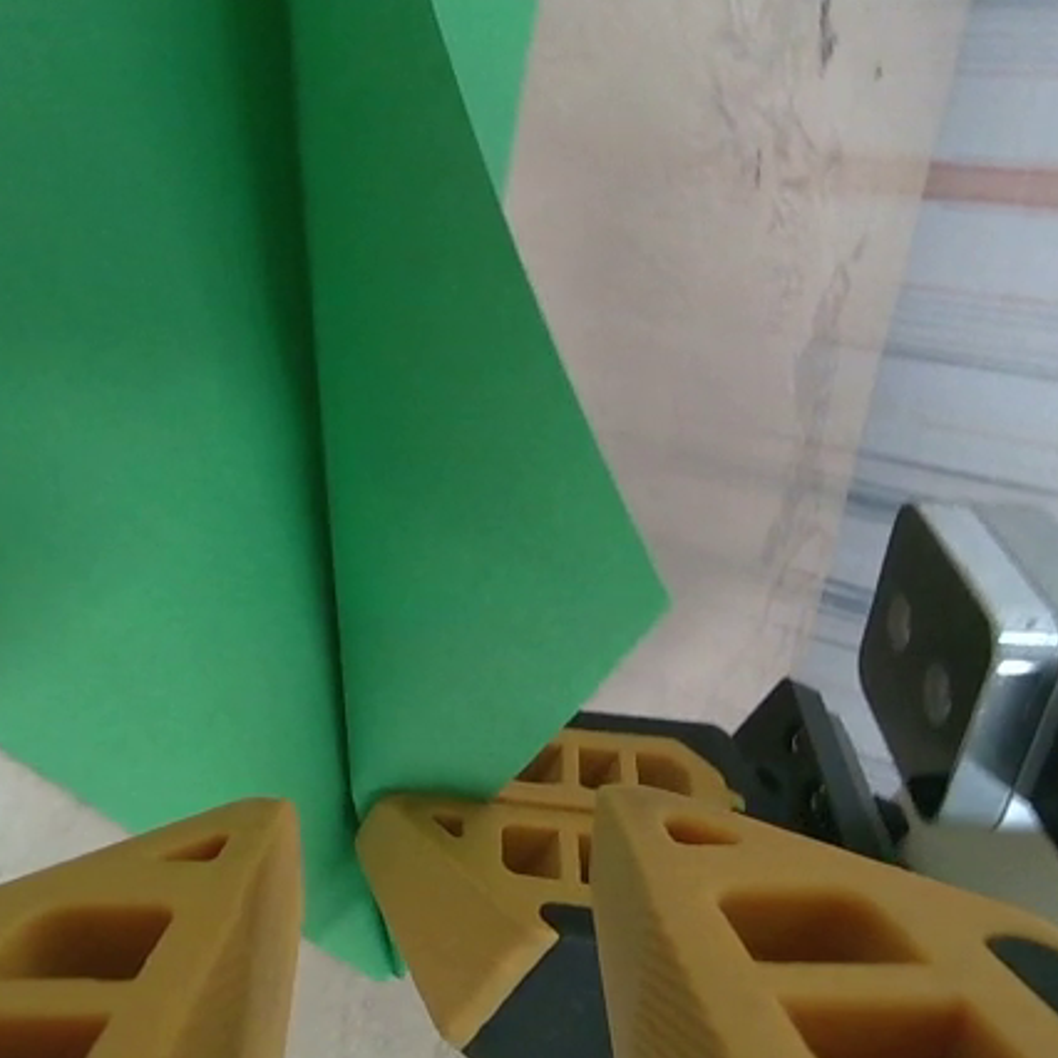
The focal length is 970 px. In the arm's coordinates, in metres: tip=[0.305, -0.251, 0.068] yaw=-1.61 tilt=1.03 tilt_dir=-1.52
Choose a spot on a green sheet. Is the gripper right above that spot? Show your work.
Green sheet: at (299, 545)
Where the gripper would land: (79, 673)
Gap right in the picture ≈ 0.041 m
Gap up in the picture ≈ 0.002 m
Picture right, in the arm's axes = (cos(yaw), sin(yaw)) = (cos(-1.61), sin(-1.61)) = (-0.039, -0.999)
Picture up, in the arm's axes = (-sin(yaw), cos(yaw)) = (0.999, -0.039)
Move = gap right × picture right + gap up × picture up = 0.041 × (-0.039, -0.999) + 0.002 × (0.999, -0.039) = (0.000, -0.041) m
Target = tip + move = (0.305, -0.251) + (0.000, -0.041) = (0.305, -0.292) m
Length of the move = √(0.000² + (-0.041)²) = 0.041 m
Lined up (within 0.02 m)? 0.041 ≥ 0.02, so no
